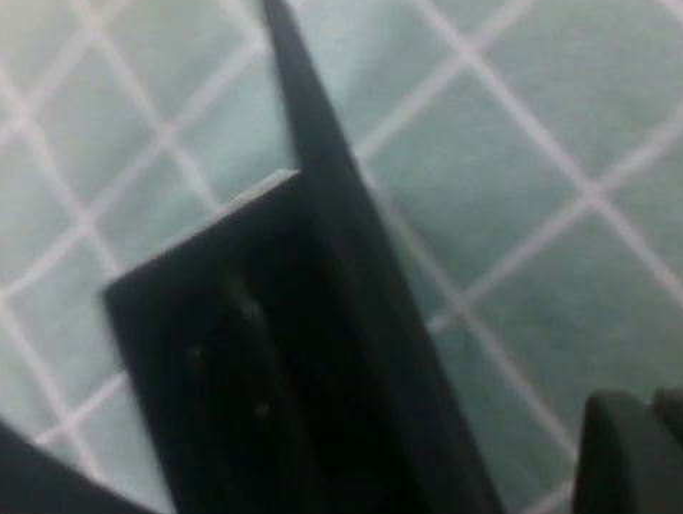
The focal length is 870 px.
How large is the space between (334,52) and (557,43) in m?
0.064

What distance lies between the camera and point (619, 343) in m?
0.209

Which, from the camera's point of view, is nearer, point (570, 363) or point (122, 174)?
point (570, 363)

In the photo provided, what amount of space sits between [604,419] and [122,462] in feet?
0.632

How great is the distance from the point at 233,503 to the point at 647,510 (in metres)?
0.138

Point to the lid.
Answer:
[337, 225]

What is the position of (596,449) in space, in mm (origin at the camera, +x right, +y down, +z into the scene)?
(31, 24, 108)

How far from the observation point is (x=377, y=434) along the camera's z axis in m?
0.193

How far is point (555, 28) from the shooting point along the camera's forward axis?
22.9 cm

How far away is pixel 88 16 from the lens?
309 millimetres

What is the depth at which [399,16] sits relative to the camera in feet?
0.824

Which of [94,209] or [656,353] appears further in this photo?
[94,209]

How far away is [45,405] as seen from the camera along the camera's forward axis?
11.17 inches

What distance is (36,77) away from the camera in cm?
31.5

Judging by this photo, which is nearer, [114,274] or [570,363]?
[570,363]

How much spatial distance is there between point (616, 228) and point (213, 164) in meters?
0.122

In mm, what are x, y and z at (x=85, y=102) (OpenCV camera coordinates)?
(-88, -53, 302)

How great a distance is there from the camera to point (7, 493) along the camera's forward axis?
7.51 inches
